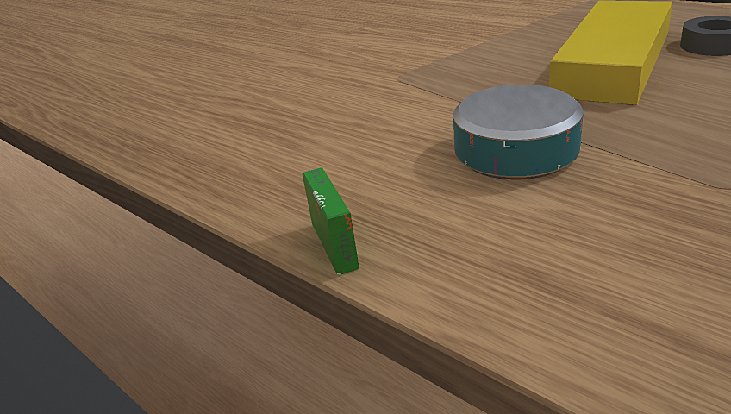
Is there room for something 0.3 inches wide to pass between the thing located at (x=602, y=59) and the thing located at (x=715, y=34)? Yes
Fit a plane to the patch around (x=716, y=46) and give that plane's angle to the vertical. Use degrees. Roughly 0°
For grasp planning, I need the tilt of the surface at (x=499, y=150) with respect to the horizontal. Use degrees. Roughly 90°
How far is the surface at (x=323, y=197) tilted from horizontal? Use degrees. Roughly 1°
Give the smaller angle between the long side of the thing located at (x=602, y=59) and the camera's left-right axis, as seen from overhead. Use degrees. Roughly 61°
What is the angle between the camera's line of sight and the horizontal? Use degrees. Roughly 32°
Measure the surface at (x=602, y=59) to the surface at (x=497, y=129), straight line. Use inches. Roughly 5.8 inches
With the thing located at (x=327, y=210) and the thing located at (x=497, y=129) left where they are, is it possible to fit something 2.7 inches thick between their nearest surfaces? Yes
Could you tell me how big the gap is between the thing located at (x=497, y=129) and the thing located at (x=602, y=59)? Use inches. Roughly 2.2 inches
